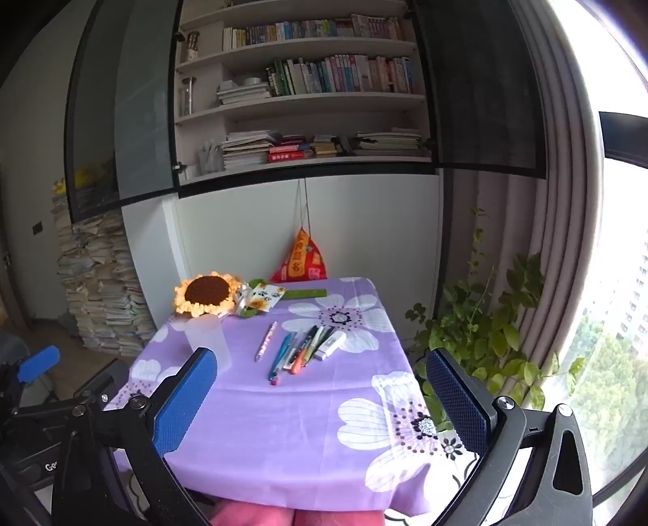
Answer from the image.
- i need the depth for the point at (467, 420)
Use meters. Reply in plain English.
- The range from the camera to the point at (467, 420) is 0.068 meters.
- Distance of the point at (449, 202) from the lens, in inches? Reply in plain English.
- The range from the camera to the point at (449, 202) is 34.9 inches.
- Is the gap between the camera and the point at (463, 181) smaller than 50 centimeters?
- no
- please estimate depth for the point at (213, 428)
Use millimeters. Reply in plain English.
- The point at (213, 428) has a depth from the camera of 302 millimeters.
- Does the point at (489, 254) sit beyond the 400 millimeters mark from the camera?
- yes
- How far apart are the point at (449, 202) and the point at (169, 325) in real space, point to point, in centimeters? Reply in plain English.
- The segment joining the point at (449, 202) and the point at (169, 325) has a length of 106.9 centimeters.
